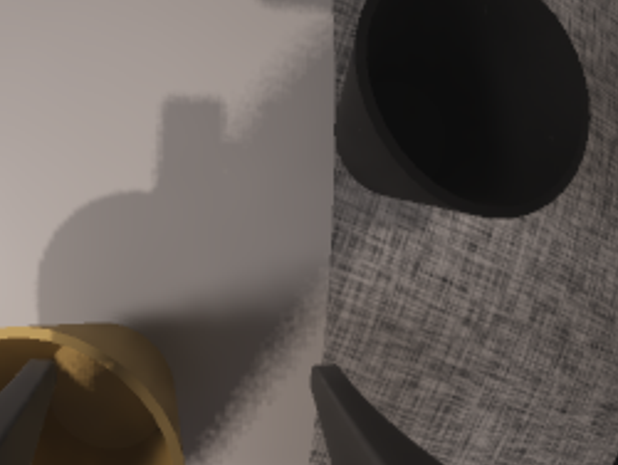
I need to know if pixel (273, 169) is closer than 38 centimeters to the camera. Yes
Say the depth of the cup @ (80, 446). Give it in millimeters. Maybe 165 millimeters.
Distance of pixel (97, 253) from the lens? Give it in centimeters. Somewhere near 17.5 centimeters.
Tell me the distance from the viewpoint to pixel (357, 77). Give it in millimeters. That's 110 millimeters.
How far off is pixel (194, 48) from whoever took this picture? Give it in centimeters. Somewhere near 18.2 centimeters.
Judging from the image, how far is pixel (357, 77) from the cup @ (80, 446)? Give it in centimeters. 17.3 centimeters or so.
